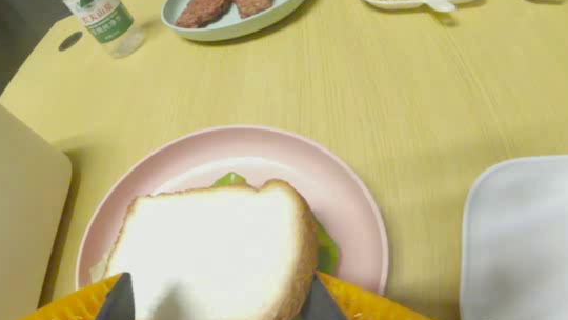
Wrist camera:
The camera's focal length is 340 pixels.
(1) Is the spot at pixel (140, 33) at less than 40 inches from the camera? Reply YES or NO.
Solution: YES
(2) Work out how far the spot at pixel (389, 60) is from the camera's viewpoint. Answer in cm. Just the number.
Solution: 29.9
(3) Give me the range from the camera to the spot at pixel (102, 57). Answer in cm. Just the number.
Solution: 44.0
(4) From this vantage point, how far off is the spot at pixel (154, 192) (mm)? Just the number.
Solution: 261
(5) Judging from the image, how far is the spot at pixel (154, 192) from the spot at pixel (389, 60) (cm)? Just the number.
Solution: 24.7
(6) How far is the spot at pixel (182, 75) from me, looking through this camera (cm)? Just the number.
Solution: 35.9
